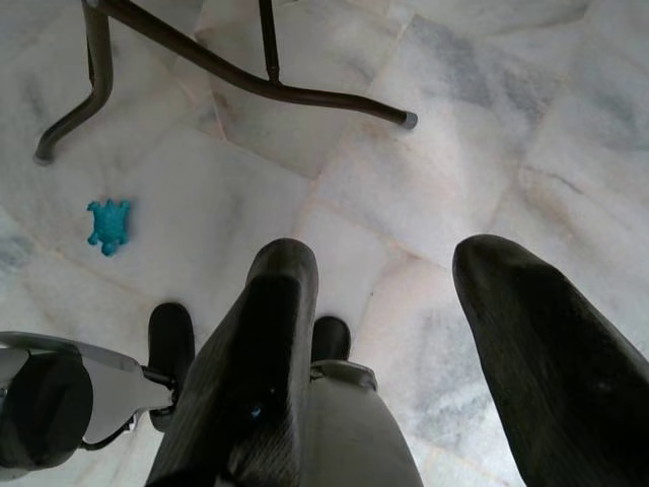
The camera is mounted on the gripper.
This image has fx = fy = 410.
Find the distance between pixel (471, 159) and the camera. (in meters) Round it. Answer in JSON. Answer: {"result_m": 0.66}
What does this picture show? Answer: It shows a robot's dark gripper fingers above a marble floor, with a small teal turtle-shaped object and some metal furniture legs nearby.
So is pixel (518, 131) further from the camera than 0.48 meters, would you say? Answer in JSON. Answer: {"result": true}
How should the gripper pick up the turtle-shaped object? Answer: Grip it gently around its body.
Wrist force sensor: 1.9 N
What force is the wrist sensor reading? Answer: 1.9 N
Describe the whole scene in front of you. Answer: The camera looks down at a pale marble floor with grey veining, where a small teal turtle-shaped object lies on the left. Bent metal legs, apparently from a piece of furniture, stand at the top. Dark gripper fingers and grey robot parts fill the lower part of the view.
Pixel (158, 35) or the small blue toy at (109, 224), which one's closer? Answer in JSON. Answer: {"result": "pixel (158, 35)"}
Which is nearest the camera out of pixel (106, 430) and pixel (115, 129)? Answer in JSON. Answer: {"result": "pixel (106, 430)"}
